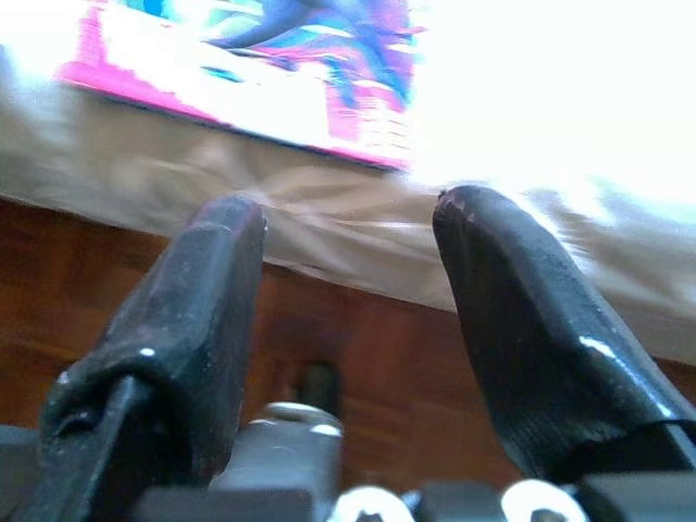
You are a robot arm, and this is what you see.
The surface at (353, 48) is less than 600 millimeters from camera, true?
yes

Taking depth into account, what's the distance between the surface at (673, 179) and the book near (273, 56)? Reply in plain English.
Just about 274 millimeters.

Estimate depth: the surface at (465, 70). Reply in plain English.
Its depth is about 286 millimeters.

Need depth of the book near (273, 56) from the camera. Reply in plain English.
Its depth is about 269 millimeters.

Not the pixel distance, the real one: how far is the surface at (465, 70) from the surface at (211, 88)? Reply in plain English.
roughly 164 millimeters

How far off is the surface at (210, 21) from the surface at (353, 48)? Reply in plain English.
~89 millimeters

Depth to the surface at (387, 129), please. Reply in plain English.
Somewhere near 275 millimeters.

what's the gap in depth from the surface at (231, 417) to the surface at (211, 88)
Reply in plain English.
195 millimeters more distance.

